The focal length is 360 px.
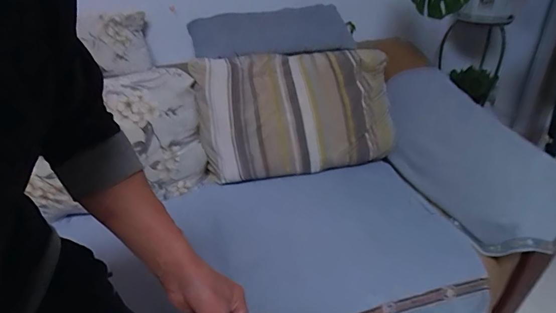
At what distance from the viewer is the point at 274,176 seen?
1.272m

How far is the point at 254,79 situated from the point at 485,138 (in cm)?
78.4

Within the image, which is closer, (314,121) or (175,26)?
(314,121)

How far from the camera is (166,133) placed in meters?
1.139

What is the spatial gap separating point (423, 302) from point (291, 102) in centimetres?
71.5

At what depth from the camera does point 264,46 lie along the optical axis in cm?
140.4

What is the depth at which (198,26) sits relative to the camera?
4.574 ft

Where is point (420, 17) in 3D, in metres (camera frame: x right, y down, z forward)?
(0.513, -0.499, 1.292)

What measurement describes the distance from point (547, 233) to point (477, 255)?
290 millimetres

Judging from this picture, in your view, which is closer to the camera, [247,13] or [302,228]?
[302,228]

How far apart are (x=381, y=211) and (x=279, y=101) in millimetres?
494

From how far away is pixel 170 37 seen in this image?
55.33 inches

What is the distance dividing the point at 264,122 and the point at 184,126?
266mm

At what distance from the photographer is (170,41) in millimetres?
1411

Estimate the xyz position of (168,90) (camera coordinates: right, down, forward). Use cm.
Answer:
(-34.6, -20.9, 113.9)

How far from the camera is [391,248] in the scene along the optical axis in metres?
1.029

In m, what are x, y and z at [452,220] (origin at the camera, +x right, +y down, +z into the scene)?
(0.518, 0.190, 1.067)

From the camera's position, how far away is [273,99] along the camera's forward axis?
48.19 inches

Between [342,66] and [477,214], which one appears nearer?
[477,214]

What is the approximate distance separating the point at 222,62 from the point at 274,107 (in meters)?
0.232

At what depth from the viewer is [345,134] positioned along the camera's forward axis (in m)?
1.240
